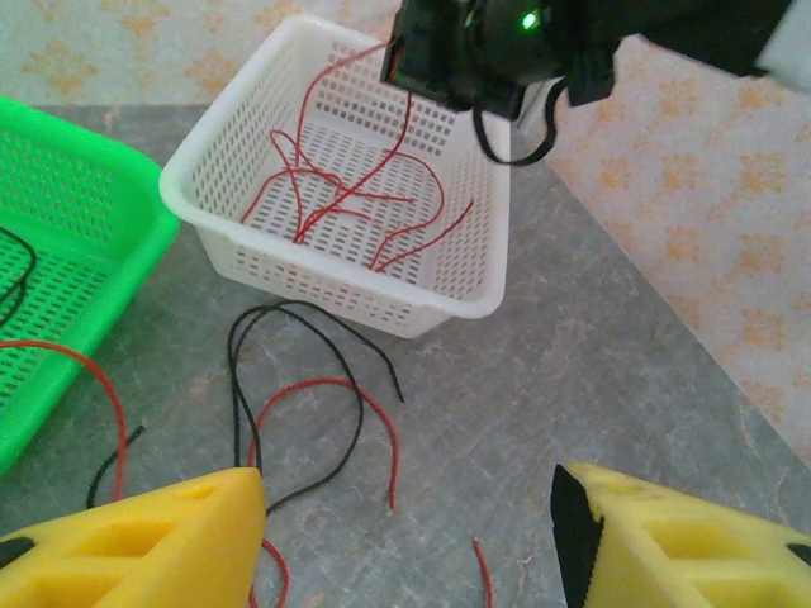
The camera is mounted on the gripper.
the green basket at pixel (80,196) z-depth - 37.4 cm
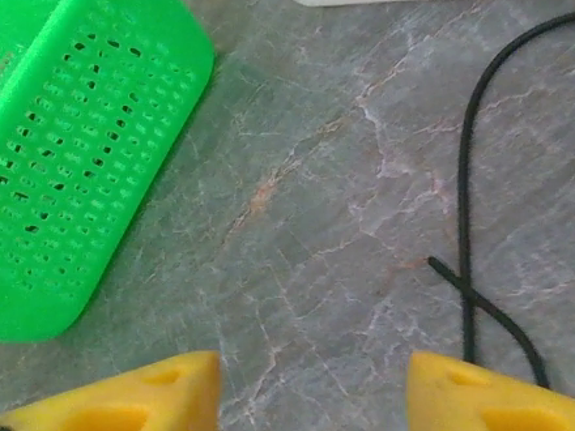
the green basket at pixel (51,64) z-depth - 20.0 cm
